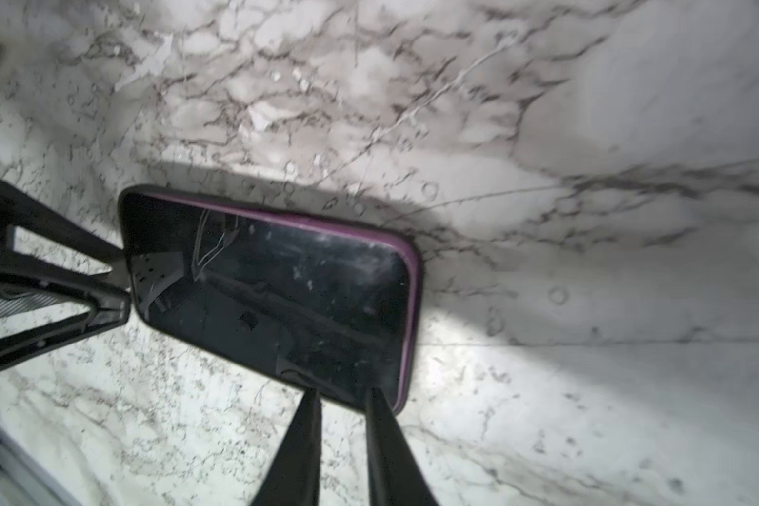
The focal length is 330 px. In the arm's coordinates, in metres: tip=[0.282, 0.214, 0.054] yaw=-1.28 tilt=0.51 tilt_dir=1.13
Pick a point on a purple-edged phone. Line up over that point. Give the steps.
Purple-edged phone: at (288, 291)
Spot straight below the gripper: (375, 349)
Error right in the image: about -0.038 m
Error up in the image: about 0.017 m
Image right, in the arm's axes = (cos(yaw), sin(yaw)) = (cos(-1.28), sin(-1.28)) = (0.287, -0.958)
Image up, in the arm's axes = (-sin(yaw), cos(yaw)) = (0.958, 0.287)
Move = error right * image right + error up * image up = -0.038 * (0.287, -0.958) + 0.017 * (0.958, 0.287) = (0.005, 0.041) m
New position = tip + move = (0.282, 0.214) + (0.005, 0.041) = (0.287, 0.255) m
Length of the move = sqrt(0.005^2 + 0.041^2) = 0.041 m
Lined up before moving (within 0.02 m)? 0.041 >= 0.02, so no
